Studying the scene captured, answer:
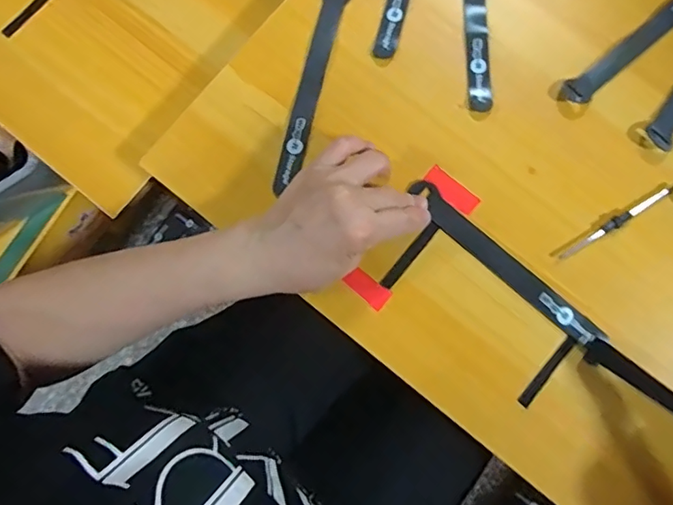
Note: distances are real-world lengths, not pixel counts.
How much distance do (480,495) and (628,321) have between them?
0.663m

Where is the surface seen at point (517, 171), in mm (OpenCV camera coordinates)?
(150, -67, 407)

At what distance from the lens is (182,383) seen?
547mm

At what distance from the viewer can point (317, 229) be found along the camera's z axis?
0.350 m

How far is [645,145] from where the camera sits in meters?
0.397

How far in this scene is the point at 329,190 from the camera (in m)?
0.346

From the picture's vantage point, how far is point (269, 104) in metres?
0.435

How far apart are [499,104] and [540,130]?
0.041 metres

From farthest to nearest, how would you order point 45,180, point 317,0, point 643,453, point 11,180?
point 45,180, point 11,180, point 317,0, point 643,453

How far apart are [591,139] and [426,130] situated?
0.140m

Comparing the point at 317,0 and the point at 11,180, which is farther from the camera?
the point at 11,180

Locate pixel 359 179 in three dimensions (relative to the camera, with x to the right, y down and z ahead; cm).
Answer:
(1.7, -5.3, 36.3)

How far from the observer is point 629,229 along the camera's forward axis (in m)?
0.391

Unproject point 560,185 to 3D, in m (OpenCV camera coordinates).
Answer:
(0.185, -0.055, 0.403)

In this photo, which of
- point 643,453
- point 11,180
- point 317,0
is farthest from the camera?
point 11,180

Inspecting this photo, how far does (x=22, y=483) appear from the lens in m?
0.483

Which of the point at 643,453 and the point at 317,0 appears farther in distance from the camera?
the point at 317,0

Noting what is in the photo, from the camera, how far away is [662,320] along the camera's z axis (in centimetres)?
38.5

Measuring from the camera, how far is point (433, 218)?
0.412 meters

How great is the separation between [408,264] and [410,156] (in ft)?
0.293

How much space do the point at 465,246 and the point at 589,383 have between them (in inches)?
5.58

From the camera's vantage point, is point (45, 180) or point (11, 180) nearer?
point (11, 180)

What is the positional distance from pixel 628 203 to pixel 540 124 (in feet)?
0.318
